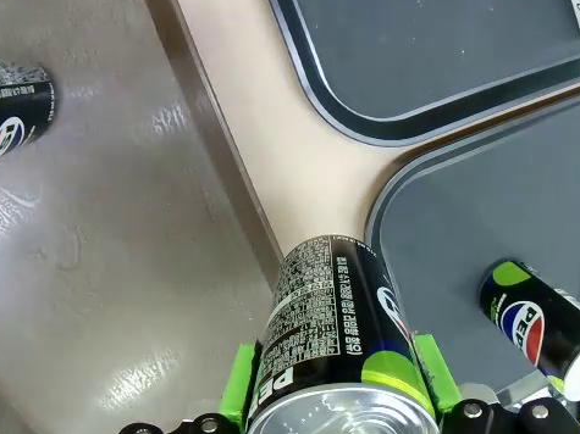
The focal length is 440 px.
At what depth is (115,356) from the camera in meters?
0.293

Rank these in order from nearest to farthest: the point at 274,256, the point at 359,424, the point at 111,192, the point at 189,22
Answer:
1. the point at 359,424
2. the point at 189,22
3. the point at 111,192
4. the point at 274,256

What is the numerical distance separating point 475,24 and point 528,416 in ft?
0.798

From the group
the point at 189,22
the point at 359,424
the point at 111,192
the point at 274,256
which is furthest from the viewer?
the point at 274,256

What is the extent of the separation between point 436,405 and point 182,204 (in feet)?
0.649

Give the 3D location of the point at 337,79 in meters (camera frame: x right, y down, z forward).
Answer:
(0.027, -0.081, 0.252)

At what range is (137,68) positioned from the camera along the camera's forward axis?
0.234 metres

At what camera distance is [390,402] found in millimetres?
96

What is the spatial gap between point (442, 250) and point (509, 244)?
59 millimetres

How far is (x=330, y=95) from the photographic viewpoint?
0.834ft

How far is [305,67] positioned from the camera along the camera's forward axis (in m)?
0.247

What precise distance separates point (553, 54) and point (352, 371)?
0.921 feet

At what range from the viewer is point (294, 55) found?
23.9cm

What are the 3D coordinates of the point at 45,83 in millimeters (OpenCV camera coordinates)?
(-137, -75, 213)

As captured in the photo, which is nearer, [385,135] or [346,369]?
[346,369]

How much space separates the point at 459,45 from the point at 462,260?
15.2 cm

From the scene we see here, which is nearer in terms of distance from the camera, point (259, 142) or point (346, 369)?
point (346, 369)

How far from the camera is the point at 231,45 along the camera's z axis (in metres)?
0.239

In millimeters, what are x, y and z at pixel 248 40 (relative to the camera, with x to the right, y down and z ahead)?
(-25, -101, 240)

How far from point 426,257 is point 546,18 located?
195mm

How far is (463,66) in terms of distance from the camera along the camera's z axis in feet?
0.845

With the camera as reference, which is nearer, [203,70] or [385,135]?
[203,70]

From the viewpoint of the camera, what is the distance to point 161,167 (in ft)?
0.835
